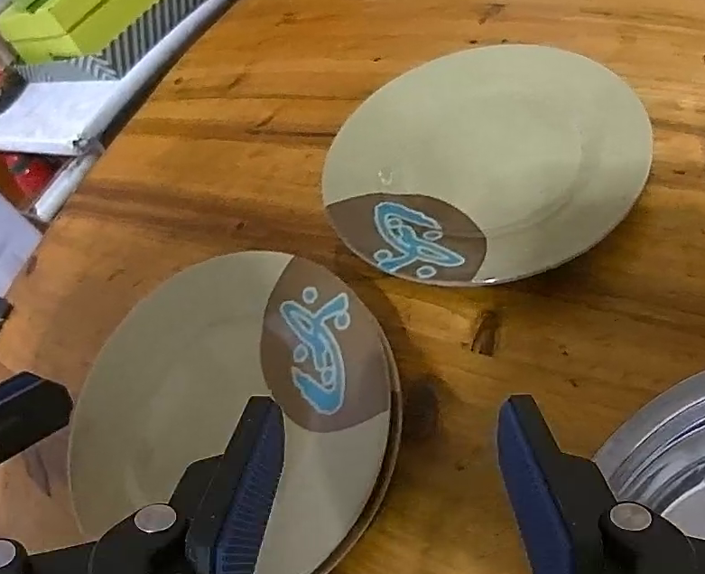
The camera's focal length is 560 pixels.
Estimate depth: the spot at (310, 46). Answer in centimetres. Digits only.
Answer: 37
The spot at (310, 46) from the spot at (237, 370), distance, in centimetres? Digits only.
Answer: 25
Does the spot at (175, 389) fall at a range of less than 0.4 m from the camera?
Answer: Yep
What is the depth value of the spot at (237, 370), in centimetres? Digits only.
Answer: 23
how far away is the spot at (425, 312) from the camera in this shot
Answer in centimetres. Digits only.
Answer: 22
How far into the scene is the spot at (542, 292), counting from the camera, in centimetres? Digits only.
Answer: 20
